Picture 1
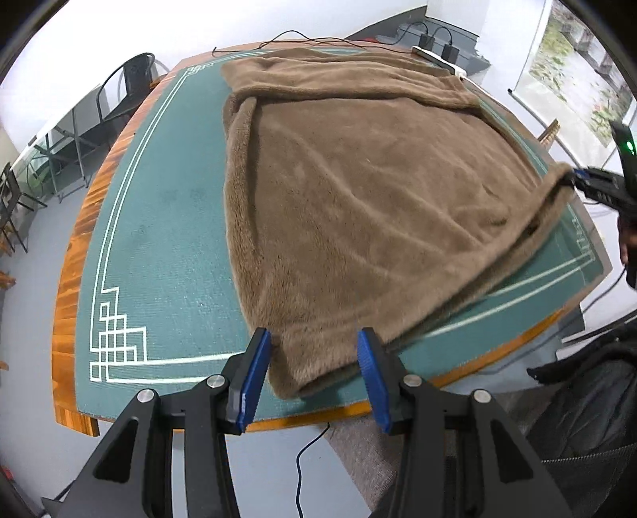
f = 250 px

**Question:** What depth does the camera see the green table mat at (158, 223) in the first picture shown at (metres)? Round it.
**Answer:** The depth is 0.20 m.

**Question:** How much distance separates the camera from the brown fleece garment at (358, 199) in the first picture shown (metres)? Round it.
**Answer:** That's 0.20 m.

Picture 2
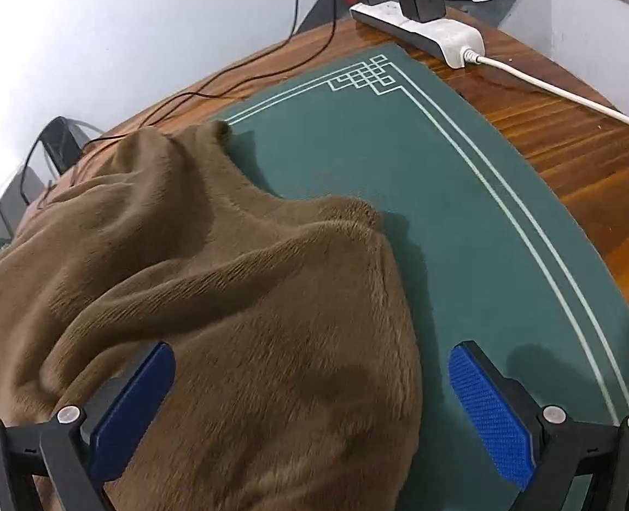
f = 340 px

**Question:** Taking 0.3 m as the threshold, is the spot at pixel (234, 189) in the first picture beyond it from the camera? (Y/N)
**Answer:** N

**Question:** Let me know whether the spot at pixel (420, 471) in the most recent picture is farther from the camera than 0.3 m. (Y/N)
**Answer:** N

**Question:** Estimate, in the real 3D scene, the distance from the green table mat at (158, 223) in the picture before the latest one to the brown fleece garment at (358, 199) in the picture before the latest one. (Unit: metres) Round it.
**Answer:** approx 0.19 m

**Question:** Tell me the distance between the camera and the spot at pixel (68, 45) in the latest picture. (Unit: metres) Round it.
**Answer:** The camera is 1.18 m from the spot at pixel (68, 45) in the latest picture.

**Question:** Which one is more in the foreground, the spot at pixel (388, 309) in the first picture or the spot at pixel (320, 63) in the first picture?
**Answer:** The spot at pixel (388, 309) in the first picture is in front.

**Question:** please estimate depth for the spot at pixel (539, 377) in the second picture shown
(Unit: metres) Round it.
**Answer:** Maybe 0.13 m.

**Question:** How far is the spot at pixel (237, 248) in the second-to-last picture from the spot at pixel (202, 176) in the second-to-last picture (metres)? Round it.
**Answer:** approx 0.12 m

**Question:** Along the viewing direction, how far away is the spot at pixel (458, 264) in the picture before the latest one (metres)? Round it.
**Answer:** 0.17 m, roughly.

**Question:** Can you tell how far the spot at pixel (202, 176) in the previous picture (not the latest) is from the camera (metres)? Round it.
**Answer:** The depth is 0.22 m.

